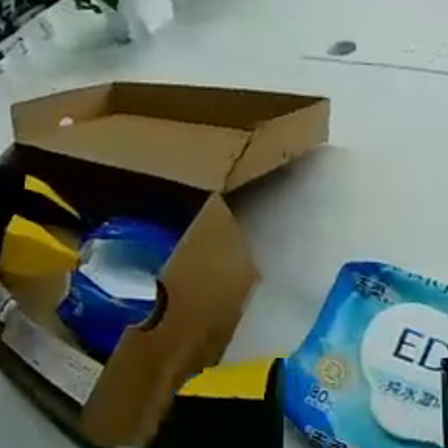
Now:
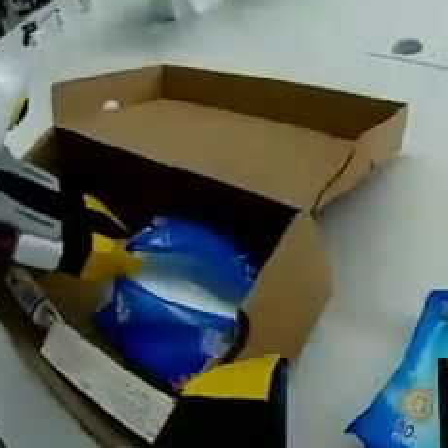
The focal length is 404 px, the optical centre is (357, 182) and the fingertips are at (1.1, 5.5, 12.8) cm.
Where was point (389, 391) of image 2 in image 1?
[301, 356]
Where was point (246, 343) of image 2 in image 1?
[164, 315]
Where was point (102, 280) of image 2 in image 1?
[57, 277]
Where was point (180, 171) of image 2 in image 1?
[120, 170]
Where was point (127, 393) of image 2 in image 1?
[69, 365]
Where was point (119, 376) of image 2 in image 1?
[61, 351]
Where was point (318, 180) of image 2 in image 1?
[226, 166]
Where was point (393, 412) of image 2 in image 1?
[306, 377]
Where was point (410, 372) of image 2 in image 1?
[321, 338]
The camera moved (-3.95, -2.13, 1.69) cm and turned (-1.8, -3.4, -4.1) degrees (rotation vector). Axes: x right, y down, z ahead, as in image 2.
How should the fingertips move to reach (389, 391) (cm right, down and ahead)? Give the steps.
Same point in image 1: (301, 356)
Lens distortion: too large to triangulate
Estimated depth ~ 17.9 cm
Right of the camera ~ 1.6 cm
Down from the camera ~ 10.3 cm
From the fingertips = (right, down, depth) - fingertips = (1.6, 10.3, 17.9) - (1.1, 5.5, 12.8) = (0.5, 4.8, 5.1) cm
If I closed now, would that point be between the fingertips? no
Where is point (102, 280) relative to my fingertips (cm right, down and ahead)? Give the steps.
Same point in image 1: (57, 277)
Lens distortion: large, but it mostly cancels out here
With the camera's turn undone = (57, 277) rotated by (1.8, 3.4, 4.1) degrees = (89, 240)
Parallax in y = 240 - 280 = -40 px
Pixels from centre = 240 - 182 = 58 px
Depth = (focal length * move down - pixels from centre * move ahead) / parallax = (404 * (-2.13) - 58 * 1.69) / (-40) = (-860.52 - 98.02) / (-40) = -958.54 / (-40) = 24.0 cm
Right of the camera ~ -18.2 cm
Down from the camera ~ 7.0 cm
From the fingertips = (right, down, depth) - fingertips = (-18.2, 7.0, 24.0) - (1.1, 5.5, 12.8) = (-19.3, 1.5, 11.2) cm
If I closed now, would that point be between the fingertips? no
